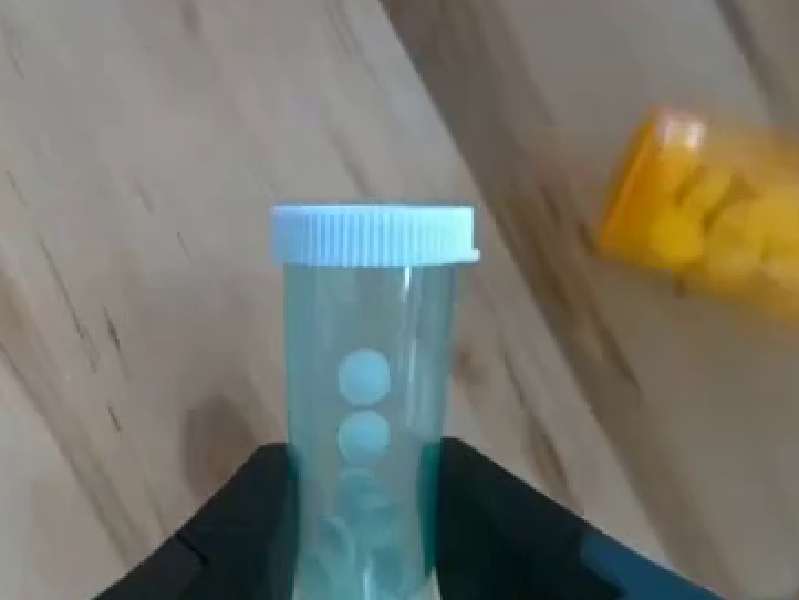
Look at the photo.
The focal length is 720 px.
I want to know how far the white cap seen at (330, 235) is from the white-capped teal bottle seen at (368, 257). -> 0.5 centimeters.
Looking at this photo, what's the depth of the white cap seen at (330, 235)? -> 8.8 centimeters.
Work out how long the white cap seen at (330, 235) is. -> 2.6 centimeters.
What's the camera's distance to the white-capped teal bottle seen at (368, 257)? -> 8.7 centimeters.
